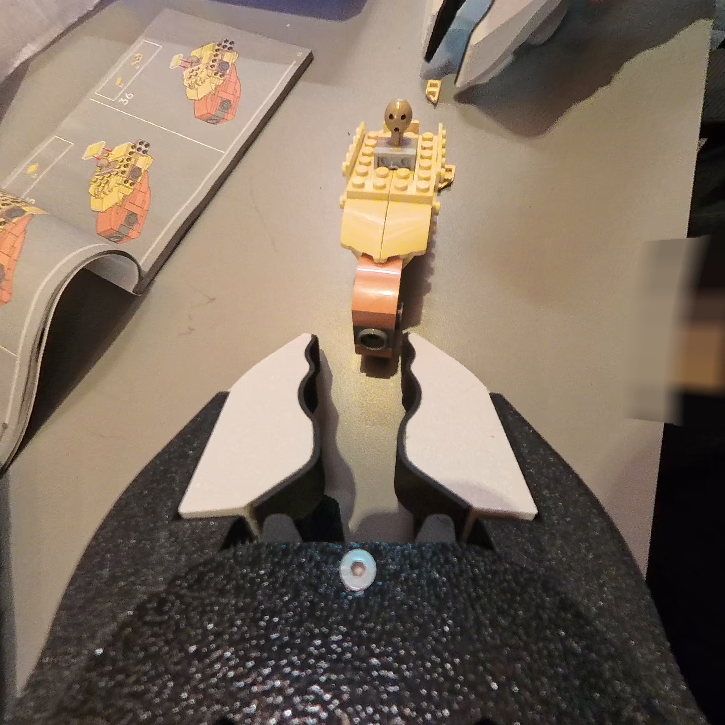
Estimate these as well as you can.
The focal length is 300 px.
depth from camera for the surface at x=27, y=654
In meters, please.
0.128 meters
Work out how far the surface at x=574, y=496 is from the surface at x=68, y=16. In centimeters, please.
42.7 centimeters
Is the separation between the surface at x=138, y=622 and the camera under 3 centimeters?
no
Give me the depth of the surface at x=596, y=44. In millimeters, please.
189 millimeters
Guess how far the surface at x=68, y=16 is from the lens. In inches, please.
9.0 inches
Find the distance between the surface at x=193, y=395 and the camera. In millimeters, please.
152 millimeters
